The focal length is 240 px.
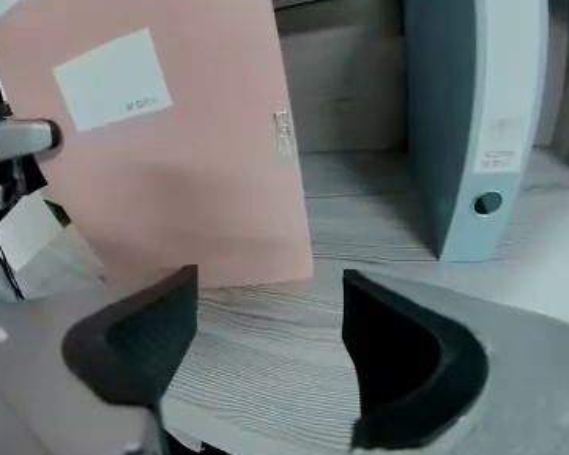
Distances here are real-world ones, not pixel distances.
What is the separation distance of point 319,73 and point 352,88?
0.065 metres

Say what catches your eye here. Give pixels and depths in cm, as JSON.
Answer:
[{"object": "tall blue-grey lever-arch binder", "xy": [472, 62], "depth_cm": 11.4}]

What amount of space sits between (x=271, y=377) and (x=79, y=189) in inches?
9.14

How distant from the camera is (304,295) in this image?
0.251 meters

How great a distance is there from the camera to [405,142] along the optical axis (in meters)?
0.397

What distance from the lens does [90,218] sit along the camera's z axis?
0.196m

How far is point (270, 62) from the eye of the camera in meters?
0.113

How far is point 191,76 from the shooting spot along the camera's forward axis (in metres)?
0.115

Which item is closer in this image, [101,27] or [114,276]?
[101,27]

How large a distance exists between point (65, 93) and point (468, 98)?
0.296 meters

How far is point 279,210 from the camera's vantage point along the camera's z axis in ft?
0.634

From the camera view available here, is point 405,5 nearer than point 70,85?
No

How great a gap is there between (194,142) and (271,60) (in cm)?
7.5

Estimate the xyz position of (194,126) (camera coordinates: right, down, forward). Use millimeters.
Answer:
(-59, -63, 138)

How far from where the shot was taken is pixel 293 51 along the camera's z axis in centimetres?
32.9

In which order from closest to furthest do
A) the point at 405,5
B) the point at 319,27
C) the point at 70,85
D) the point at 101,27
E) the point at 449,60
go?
the point at 101,27 → the point at 70,85 → the point at 449,60 → the point at 405,5 → the point at 319,27

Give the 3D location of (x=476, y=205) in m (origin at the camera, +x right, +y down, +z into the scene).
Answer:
(0.172, -0.009, 0.185)

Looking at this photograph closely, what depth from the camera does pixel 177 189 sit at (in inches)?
6.85
